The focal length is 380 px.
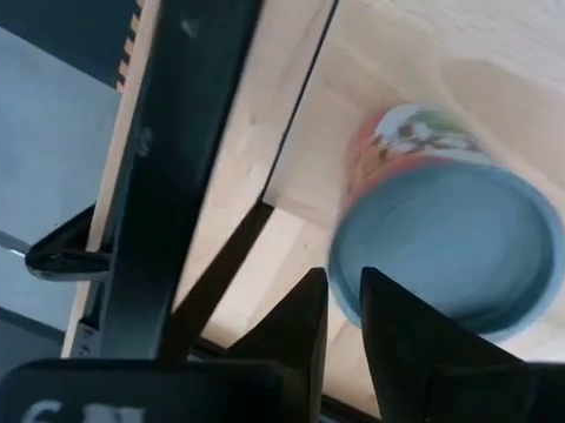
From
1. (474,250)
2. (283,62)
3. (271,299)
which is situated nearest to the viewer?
(474,250)

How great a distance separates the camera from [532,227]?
100 millimetres

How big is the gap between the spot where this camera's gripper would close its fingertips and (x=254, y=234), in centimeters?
7.4

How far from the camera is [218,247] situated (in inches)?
10.26

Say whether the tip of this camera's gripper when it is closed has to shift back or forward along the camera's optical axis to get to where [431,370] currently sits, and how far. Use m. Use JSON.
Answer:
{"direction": "back", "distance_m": 0.052}

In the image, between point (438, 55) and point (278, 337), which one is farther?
point (438, 55)

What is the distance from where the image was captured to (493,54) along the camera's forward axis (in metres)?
0.153

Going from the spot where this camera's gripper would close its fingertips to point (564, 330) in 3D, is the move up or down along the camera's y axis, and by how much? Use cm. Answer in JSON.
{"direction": "down", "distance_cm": 4.6}

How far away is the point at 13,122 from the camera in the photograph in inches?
36.39

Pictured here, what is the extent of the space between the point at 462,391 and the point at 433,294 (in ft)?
0.229

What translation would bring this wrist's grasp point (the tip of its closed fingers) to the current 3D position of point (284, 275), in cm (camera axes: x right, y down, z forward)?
(-1.5, 2.6, 16.4)

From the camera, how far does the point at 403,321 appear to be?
0.236ft

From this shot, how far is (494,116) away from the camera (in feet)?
0.532

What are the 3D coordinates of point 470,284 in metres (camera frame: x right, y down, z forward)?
(0.057, 0.022, 0.111)

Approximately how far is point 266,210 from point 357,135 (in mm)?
60

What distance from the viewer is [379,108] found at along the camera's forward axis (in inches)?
6.73

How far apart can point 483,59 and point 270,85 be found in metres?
0.107

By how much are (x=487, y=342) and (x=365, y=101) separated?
0.428 feet

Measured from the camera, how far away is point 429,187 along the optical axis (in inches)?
4.06

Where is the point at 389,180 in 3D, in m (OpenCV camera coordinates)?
(0.029, -0.008, 0.101)

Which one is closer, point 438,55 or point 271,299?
point 438,55

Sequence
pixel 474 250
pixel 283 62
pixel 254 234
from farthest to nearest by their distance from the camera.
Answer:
pixel 283 62 > pixel 254 234 > pixel 474 250

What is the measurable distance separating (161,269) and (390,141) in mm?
92

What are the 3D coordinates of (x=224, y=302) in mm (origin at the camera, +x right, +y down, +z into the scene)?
(-44, 70, 294)

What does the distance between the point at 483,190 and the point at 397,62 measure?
8.4 cm

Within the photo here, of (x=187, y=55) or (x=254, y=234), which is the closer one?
(x=187, y=55)

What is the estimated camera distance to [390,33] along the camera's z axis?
15.8 centimetres
